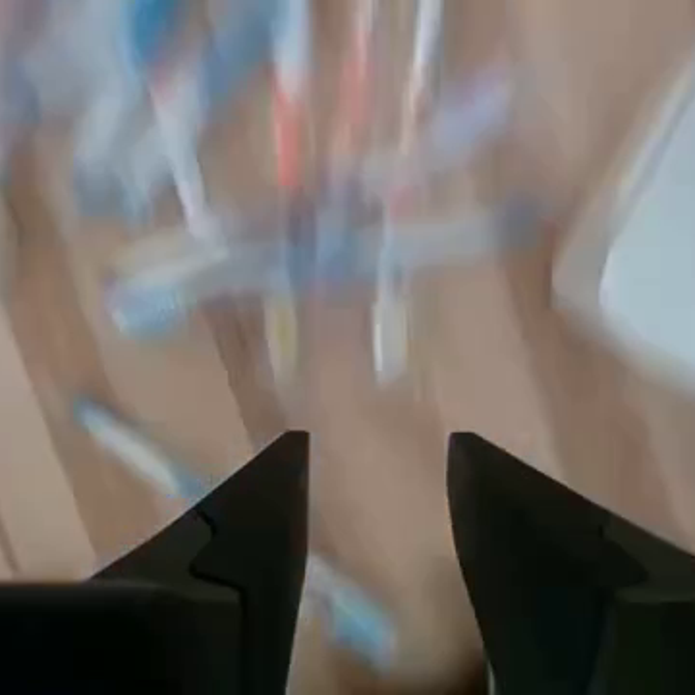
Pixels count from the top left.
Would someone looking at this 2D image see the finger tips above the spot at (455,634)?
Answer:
Yes.
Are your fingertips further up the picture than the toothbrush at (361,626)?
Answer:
Yes.
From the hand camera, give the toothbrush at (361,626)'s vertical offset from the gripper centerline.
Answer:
In the end effector's frame, the toothbrush at (361,626)'s up/down displacement from the approach line is 16.9 cm down.
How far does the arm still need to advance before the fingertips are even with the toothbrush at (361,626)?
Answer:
The forward distance from the fingertips along the tool axis to the toothbrush at (361,626) is 13.3 cm.
